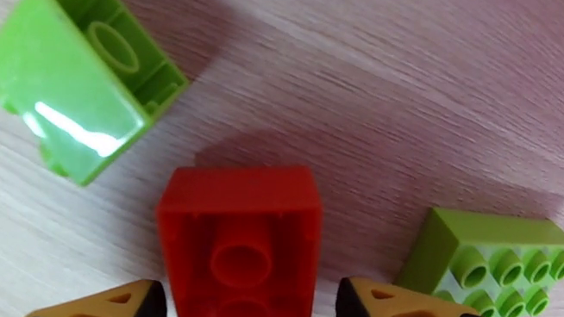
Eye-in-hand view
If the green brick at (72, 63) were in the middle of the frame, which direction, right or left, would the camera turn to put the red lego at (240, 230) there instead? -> Right.
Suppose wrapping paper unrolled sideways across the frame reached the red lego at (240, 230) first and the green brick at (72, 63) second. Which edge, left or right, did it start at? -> Right.
